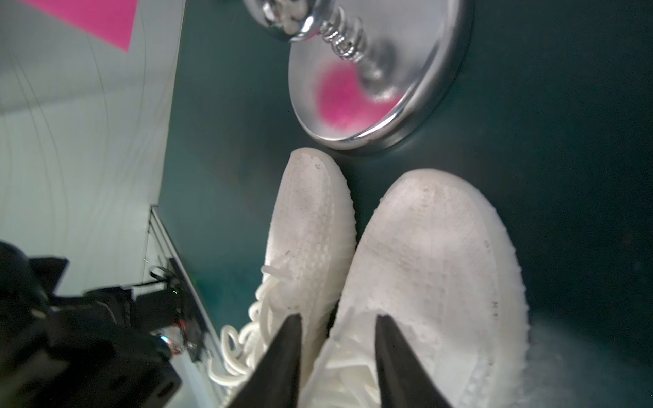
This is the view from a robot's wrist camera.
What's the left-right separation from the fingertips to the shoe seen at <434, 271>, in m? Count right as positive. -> 0.050
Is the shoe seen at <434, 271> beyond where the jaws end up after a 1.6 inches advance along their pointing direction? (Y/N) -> N
